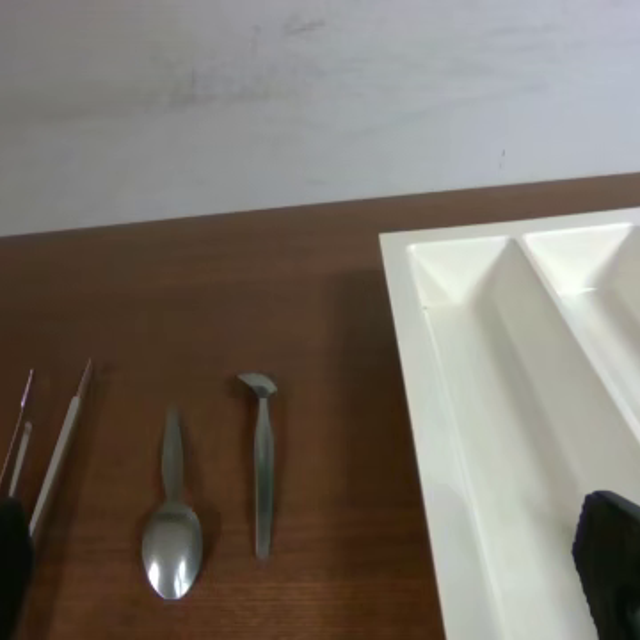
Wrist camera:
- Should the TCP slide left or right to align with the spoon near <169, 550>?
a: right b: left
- b
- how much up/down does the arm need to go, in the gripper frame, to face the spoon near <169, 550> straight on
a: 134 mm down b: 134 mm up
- a
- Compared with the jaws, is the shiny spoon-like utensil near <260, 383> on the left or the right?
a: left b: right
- a
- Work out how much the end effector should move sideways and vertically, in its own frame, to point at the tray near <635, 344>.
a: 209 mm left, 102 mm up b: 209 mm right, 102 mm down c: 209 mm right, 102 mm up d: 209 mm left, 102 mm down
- b
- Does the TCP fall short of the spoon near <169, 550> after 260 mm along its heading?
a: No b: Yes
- a
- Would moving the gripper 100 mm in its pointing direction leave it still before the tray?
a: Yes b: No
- a
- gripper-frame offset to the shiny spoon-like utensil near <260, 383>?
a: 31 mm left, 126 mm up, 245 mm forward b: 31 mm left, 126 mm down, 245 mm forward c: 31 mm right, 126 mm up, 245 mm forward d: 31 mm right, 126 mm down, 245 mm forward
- b
